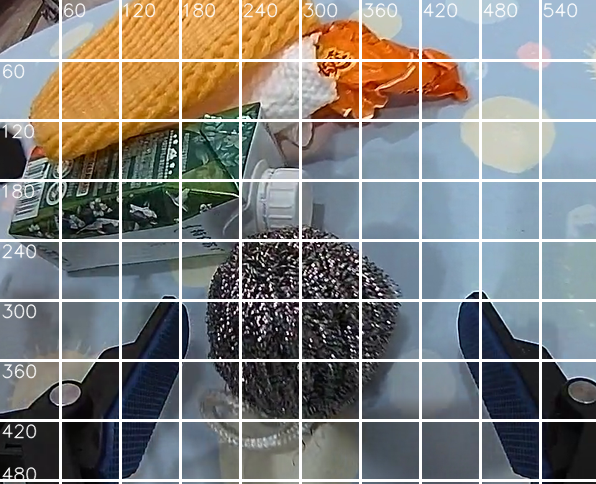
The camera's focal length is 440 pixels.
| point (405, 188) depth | 18 cm |
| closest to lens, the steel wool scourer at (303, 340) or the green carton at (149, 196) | The steel wool scourer |
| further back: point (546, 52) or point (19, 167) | Point (546, 52) |
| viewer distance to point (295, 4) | 16 cm |
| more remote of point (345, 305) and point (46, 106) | Point (46, 106) |
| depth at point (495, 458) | 12 cm |
